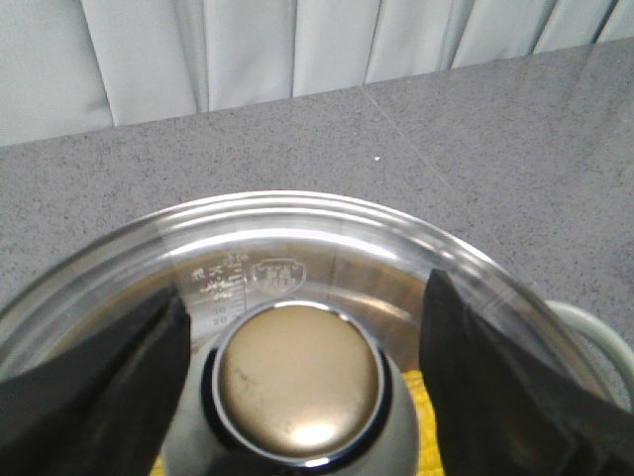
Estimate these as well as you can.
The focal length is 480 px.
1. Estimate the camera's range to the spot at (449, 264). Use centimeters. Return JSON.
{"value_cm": 21.9}
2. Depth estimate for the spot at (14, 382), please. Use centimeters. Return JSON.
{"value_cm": 7.2}
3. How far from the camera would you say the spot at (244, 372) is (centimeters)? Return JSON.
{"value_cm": 11.3}
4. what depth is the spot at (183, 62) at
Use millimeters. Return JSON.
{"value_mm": 464}
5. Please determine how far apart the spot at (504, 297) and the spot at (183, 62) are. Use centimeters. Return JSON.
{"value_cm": 37.5}
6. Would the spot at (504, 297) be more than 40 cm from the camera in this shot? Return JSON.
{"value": false}
